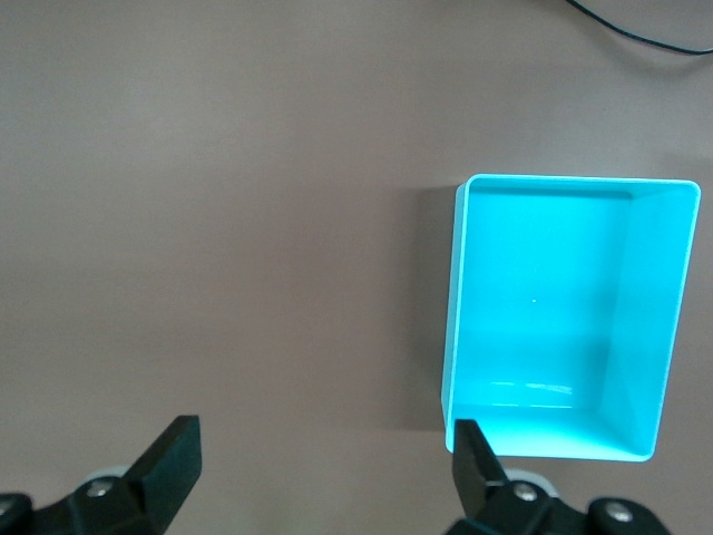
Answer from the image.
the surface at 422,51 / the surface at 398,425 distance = 19.3in
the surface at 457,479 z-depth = 5.5in
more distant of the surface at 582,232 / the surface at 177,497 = the surface at 582,232
